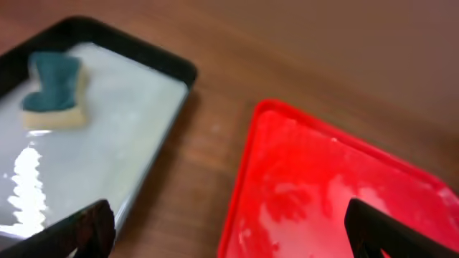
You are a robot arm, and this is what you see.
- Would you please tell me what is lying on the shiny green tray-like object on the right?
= That object is red, not green, and nothing is plainly visible on it.
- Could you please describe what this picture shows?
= A blurry view of a brown wooden-looking surface holding a shiny red tray-like object and a white tray with a black rim, which has a small teal and cream item on it, with dark gripper tips at the bottom edge.
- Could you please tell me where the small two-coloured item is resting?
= It is on the white surface of the black-rimmed tray.
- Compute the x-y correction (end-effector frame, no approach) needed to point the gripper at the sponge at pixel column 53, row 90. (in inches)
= 7.3 to the left and 0.1 up
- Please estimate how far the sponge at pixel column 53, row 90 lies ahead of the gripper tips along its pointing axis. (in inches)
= 6.5
